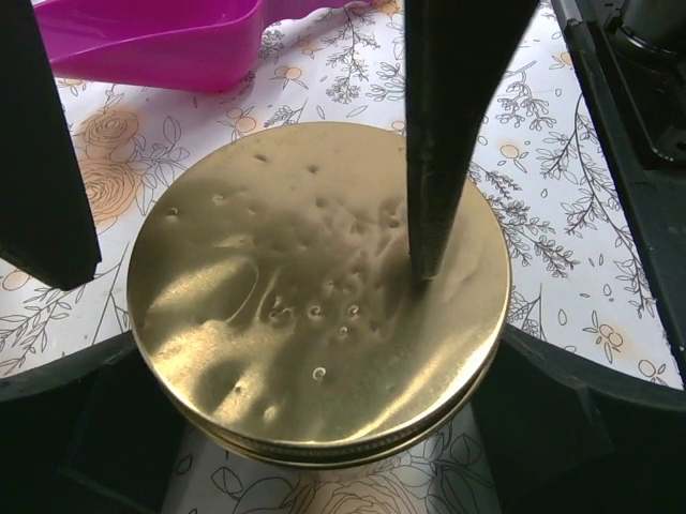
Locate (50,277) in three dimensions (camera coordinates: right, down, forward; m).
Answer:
(-0.062, 0.004, 0.090)

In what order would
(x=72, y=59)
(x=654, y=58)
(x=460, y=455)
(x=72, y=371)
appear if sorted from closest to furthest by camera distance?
(x=72, y=371), (x=460, y=455), (x=72, y=59), (x=654, y=58)

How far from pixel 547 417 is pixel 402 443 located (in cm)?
3.2

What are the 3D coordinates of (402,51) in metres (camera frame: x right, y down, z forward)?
(0.040, -0.122, 0.244)

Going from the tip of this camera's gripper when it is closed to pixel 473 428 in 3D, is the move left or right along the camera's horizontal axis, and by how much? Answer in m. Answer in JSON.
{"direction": "right", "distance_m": 0.046}

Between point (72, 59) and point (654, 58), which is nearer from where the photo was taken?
point (72, 59)

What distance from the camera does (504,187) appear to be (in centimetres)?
18.8

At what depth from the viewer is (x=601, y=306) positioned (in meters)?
0.157

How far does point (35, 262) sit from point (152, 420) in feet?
0.155

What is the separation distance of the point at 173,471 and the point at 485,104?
0.434 feet

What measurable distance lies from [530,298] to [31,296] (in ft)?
0.621

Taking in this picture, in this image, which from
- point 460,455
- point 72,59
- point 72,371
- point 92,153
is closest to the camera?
point 72,371

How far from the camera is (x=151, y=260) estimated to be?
8.9 cm

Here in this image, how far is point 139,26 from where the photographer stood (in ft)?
0.656

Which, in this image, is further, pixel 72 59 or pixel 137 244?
pixel 72 59

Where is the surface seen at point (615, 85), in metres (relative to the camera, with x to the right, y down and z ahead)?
(0.153, -0.096, 0.225)

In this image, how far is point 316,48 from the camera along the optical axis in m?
0.246

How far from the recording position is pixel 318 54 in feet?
0.797

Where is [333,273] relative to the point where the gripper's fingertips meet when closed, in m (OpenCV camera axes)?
(0.001, -0.015, -0.063)

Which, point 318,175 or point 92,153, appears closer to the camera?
point 318,175

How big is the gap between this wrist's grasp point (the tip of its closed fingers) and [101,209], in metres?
0.112

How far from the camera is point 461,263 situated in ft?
0.286

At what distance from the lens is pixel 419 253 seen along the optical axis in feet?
0.235

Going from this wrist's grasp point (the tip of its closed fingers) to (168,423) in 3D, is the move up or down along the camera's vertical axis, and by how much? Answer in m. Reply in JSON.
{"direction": "down", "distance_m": 0.027}

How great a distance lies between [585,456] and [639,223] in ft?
0.491

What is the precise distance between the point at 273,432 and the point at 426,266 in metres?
0.039

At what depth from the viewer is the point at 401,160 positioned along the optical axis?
102 mm
